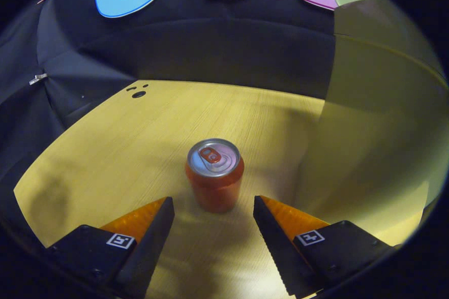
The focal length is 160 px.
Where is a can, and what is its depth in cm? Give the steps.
Pixel: (213, 162)
Endpoints: (185, 168), (241, 181)
Span in the image = sqrt((241 - 185)^2 + (181 - 168)^2) = 57 px
Physical span: about 5.7 cm
Depth = focal length * physical span / span in the image = 160 * 5.7 / 57 = 16.0 cm
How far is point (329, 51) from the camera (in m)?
0.272
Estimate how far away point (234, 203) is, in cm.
20.4
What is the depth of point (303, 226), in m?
0.079
